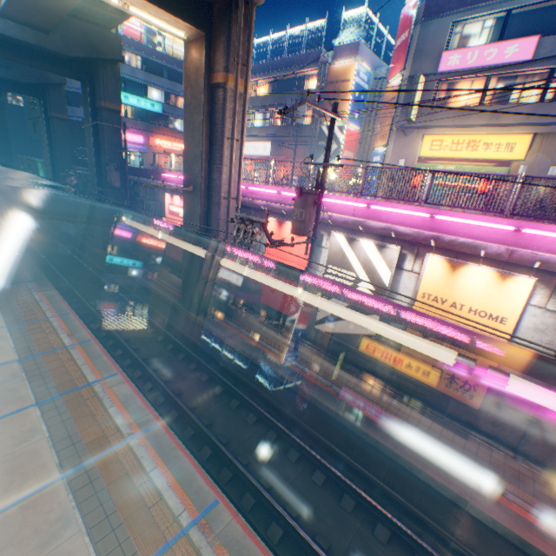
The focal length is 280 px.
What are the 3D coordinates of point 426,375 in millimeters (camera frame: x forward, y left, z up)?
(9562, -5095, -3362)

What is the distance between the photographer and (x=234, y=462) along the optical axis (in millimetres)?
8469

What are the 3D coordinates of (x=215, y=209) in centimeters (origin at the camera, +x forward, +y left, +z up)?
(1309, 297, 321)

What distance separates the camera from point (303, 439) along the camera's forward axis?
9781 mm

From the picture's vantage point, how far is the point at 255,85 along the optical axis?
30500 mm

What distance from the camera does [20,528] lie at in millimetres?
5668

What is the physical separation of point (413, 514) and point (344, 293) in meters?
9.72

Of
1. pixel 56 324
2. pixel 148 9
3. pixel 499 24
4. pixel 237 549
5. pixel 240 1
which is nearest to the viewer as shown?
pixel 237 549

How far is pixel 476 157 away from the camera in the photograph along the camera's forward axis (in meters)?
16.8

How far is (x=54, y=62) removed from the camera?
17859mm

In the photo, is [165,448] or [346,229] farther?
[346,229]

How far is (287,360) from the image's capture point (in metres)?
12.2

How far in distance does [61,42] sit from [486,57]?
2491cm

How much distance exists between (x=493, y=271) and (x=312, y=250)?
18.7ft

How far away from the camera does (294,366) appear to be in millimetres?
11875

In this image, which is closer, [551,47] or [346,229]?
[346,229]

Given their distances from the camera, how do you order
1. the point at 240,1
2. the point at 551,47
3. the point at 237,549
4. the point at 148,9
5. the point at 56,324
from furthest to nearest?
the point at 551,47
the point at 56,324
the point at 240,1
the point at 148,9
the point at 237,549

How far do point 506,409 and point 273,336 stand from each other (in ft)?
29.9

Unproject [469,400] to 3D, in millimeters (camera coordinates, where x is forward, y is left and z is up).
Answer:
(8797, -6062, -3862)

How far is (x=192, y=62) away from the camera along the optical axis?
1177 cm

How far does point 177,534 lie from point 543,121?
22.9 m

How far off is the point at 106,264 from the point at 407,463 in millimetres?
24073

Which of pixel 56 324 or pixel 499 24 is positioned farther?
pixel 499 24
